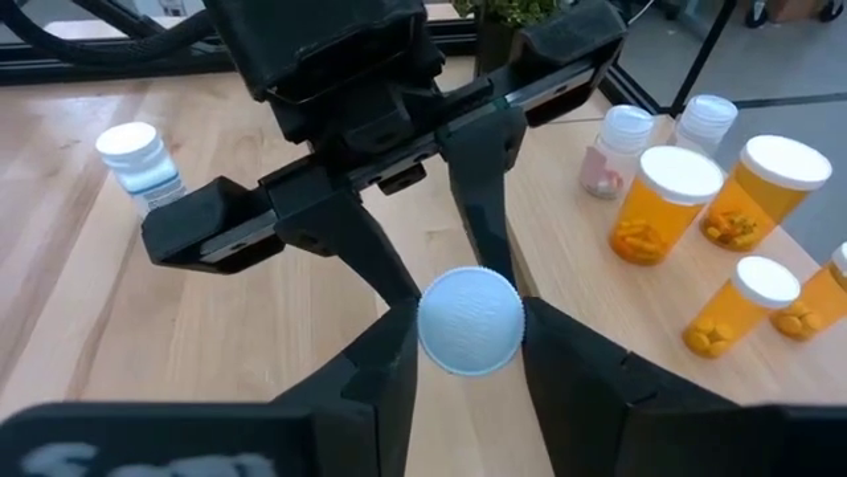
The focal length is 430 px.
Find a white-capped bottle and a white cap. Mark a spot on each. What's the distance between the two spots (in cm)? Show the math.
White-capped bottle: at (130, 145), depth ≈ 29.6 cm
White cap: at (469, 306), depth ≈ 10.4 cm
Difference across the image ≈ 23.1 cm
Depth difference = 29.6 - 10.4 = 19.2 cm
Distance = √(difference across the image² + depth difference²) = √(23.1² + 19.2²) = 30.0 cm
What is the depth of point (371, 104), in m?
0.139
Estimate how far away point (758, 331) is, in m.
0.251
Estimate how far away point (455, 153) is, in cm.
14.7
